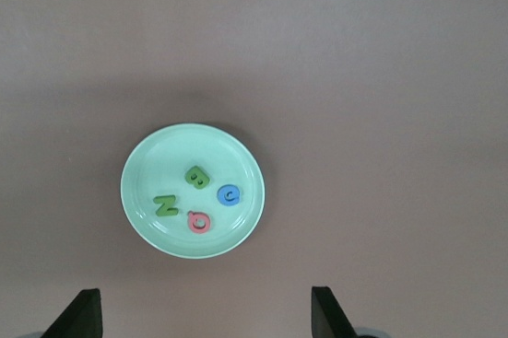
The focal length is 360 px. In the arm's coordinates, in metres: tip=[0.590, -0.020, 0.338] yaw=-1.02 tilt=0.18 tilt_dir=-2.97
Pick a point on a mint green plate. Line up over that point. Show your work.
Mint green plate: at (163, 188)
Spot straight below the gripper: (234, 142)
Error right in the picture ≈ -0.103 m
Error up in the picture ≈ -0.070 m
Picture right, in the arm's axes = (cos(yaw), sin(yaw)) = (cos(-1.02), sin(-1.02)) = (0.523, -0.852)
Picture up, in the arm's axes = (-sin(yaw), cos(yaw)) = (0.852, 0.523)
Move = error right × picture right + error up × picture up = -0.103 × (0.523, -0.852) + (-0.070) × (0.852, 0.523) = (-0.114, 0.051) m
Target = tip + move = (0.590, -0.020) + (-0.114, 0.051) = (0.476, 0.031) m
Distance to move = √((-0.114)² + 0.051²) = 0.125 m
Lined up already (within 0.02 m)? 0.125 ≥ 0.02, so no
